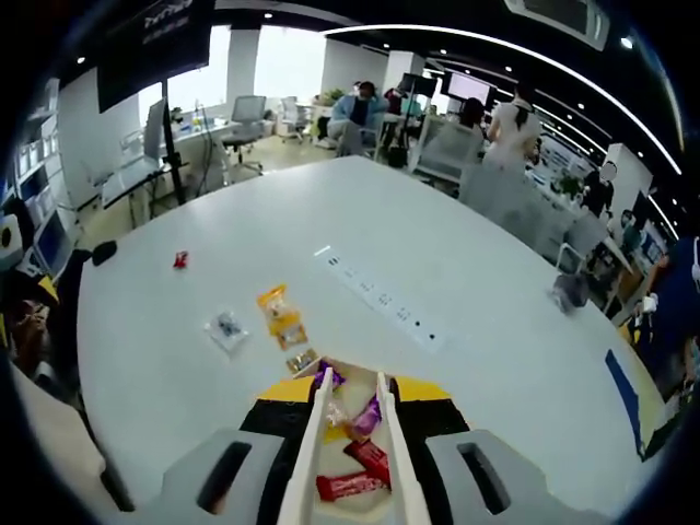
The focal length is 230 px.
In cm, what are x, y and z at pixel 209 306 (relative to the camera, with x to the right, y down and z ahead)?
(-24.5, 6.1, 33.3)

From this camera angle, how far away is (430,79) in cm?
248.4

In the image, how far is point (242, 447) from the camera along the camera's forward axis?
0.047 meters

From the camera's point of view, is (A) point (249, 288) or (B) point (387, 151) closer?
(A) point (249, 288)

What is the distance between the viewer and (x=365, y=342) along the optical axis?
0.337 meters

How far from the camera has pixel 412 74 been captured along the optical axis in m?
2.590

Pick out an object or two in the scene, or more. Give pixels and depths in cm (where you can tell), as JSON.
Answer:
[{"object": "yellow packet", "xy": [279, 313], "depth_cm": 33.1}, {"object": "purple-wrapped snack", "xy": [366, 418], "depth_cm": 23.6}, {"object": "red candy", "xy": [179, 260], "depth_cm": 37.8}, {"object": "clear packet", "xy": [225, 328]}, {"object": "white table", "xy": [438, 241], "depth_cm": 56.8}, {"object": "wooden container", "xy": [357, 378], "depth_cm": 27.9}]

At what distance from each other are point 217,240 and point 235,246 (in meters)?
0.060

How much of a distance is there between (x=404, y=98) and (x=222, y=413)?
4318 mm

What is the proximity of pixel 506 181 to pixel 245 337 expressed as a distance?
1031 millimetres

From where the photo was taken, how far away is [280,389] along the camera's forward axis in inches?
3.29

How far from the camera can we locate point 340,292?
0.402 metres

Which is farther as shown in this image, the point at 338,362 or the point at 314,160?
the point at 314,160

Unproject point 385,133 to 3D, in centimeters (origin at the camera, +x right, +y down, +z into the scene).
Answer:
(50.7, -223.7, 330.4)

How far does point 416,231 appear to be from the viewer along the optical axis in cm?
58.5

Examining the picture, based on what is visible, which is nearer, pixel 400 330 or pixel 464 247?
pixel 400 330

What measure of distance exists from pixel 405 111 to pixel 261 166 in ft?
7.957

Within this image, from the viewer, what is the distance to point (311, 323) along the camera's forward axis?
0.348m
